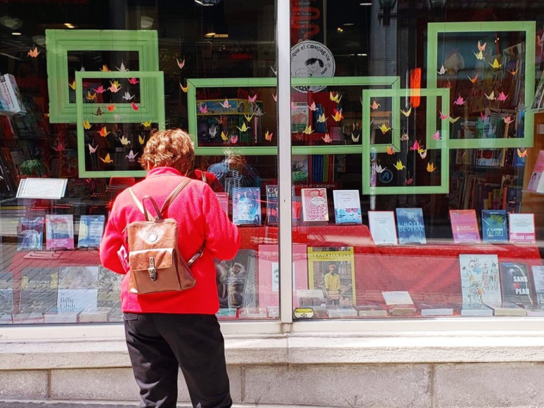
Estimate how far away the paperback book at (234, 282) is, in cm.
396.5
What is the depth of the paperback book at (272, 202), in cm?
401.6
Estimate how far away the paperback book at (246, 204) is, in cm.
412.9
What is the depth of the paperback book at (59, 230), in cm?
416.8
